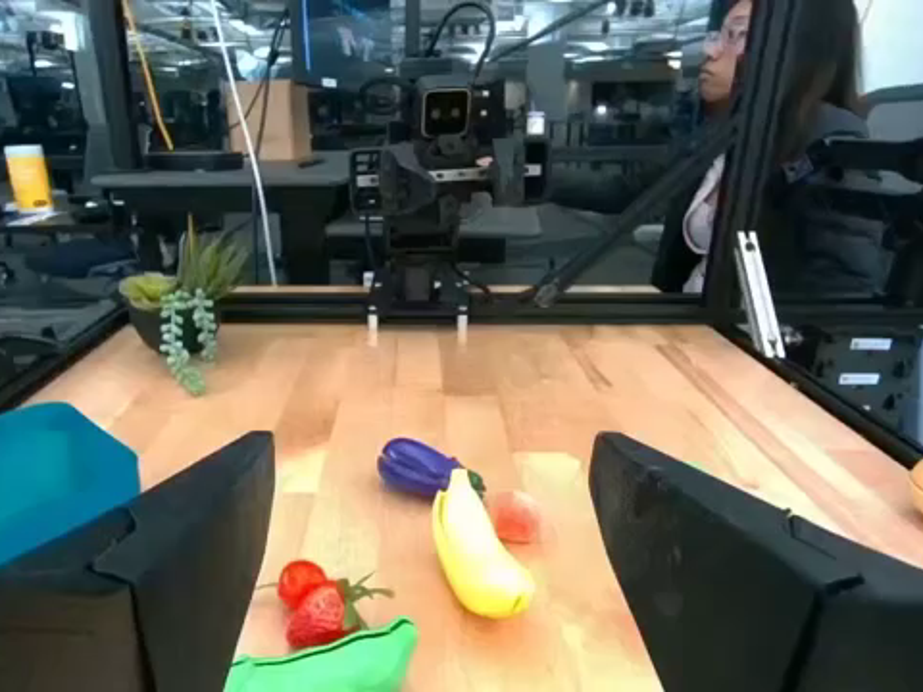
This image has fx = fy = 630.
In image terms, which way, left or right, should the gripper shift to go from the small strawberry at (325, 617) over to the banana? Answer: right
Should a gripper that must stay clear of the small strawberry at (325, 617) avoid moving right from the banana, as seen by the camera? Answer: no
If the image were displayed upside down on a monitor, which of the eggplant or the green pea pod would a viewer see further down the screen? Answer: the eggplant
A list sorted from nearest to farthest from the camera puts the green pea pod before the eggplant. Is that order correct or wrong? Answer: correct
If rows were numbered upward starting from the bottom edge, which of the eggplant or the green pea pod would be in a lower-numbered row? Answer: the green pea pod
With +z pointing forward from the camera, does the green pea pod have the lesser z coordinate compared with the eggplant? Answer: yes
